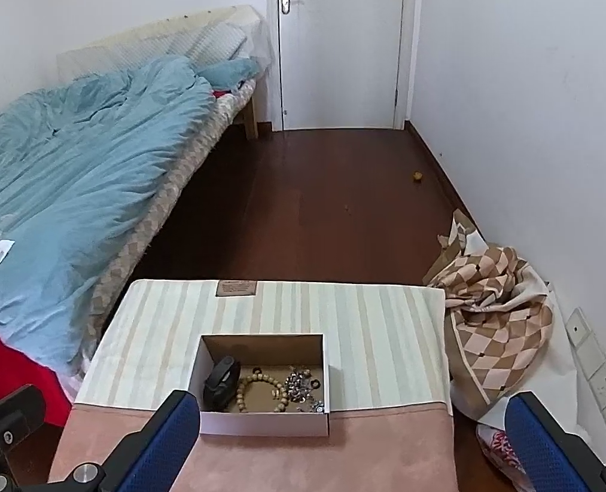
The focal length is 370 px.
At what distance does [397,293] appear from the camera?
628 millimetres

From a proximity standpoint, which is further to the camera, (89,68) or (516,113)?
(89,68)

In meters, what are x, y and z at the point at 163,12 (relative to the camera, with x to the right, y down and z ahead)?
(-0.970, -1.568, 1.972)

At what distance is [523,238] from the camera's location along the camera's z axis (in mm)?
1019

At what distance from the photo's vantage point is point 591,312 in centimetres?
66.9

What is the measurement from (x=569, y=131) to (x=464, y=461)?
2.960 feet

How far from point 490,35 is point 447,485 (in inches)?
57.10

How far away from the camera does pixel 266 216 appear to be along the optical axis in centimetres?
168.5

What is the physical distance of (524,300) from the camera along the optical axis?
31.24 inches

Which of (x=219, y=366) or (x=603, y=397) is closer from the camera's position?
(x=219, y=366)

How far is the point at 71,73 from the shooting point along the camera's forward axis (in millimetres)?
2078

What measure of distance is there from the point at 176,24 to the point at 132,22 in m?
0.37

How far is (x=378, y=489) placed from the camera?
365mm

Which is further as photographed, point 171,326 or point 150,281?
point 150,281

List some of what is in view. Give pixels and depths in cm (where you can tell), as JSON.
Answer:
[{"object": "wooden bead bracelet", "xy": [261, 390]}, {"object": "white door", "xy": [343, 2], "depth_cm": 198.8}, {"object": "checkered cloth", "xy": [498, 324], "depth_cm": 85.5}]

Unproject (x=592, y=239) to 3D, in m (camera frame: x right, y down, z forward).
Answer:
(0.674, -0.037, 0.674)

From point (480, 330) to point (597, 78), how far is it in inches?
28.17

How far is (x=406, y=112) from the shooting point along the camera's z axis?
244.9cm
